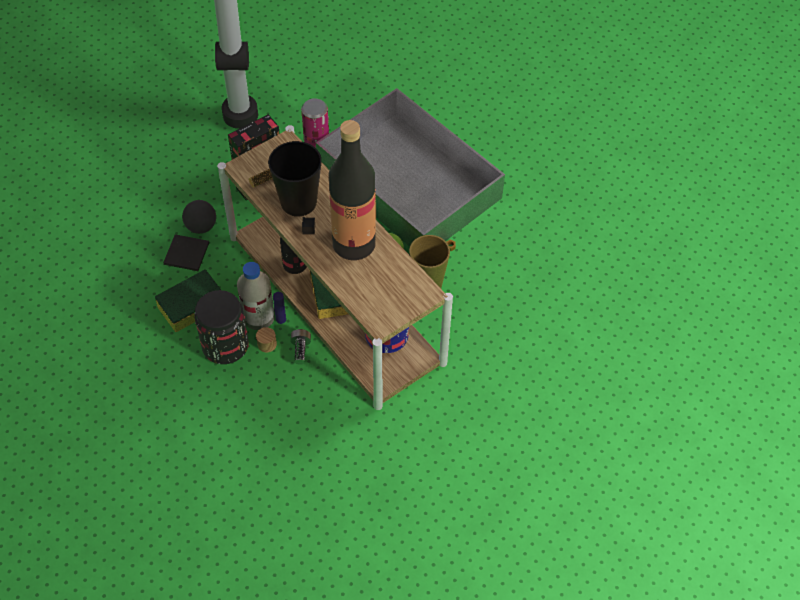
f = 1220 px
Compared to the spot at pixel (184, 546), how much farther from the lens is the bin at (419, 170)? No need to be exact.
0.5 metres
how about the can at (314, 120), is it farther than 1 metre from the camera
Write 1 for yes and 0 for no.
1
Let me know whether the cylinder at (266, 339) is farther from the camera than 1.2 metres. Write 1 for yes and 0 for no.
1
Quick one: depth of the spot at pixel (192, 263)? No need to be exact.
2.4 metres
What is the distance between the bin at (419, 170) and the spot at pixel (254, 110), measured point to point? No need to be exact.
0.4 metres
Is the spot at pixel (534, 325) less than 1 metre away from where the picture was taken? Write 1 for yes and 0 for no.
0
Need depth of the spot at pixel (730, 357) from the camera. No need to be exact.
2.3 metres
checking depth order, the spot at pixel (129, 468) or the spot at pixel (254, 110) nearer the camera?
the spot at pixel (129, 468)
